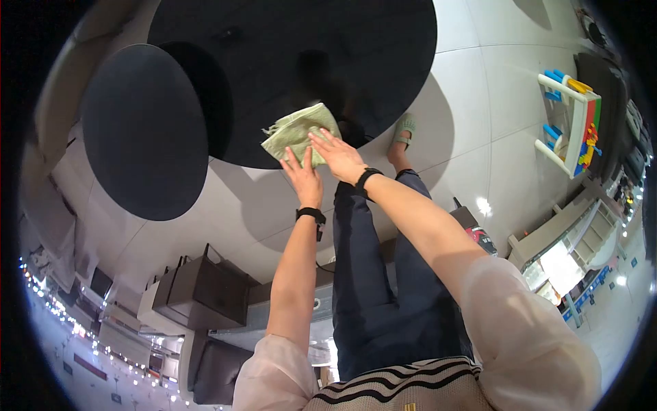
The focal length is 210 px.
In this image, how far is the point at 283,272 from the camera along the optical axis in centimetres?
33.8

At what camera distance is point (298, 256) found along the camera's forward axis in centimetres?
36.4

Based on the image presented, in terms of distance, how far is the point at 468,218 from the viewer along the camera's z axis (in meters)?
1.040

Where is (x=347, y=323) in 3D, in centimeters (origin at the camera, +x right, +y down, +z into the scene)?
(1.7, 27.8, 47.2)

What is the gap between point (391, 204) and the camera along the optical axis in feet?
1.087

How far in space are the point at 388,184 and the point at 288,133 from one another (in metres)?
0.284

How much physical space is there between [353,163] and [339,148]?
0.061m

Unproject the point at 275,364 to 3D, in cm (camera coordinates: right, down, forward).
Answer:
(-7.8, 18.3, 19.5)

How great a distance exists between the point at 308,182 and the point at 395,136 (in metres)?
0.581

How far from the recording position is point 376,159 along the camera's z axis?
3.454 feet

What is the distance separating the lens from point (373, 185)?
377mm

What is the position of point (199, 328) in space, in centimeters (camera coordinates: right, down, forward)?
(-134.3, 111.5, 143.6)

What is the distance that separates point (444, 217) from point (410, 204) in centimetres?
5.8

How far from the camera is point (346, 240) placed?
24.38 inches

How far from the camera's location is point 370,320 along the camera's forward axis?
0.447m

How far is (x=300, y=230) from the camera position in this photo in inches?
16.39
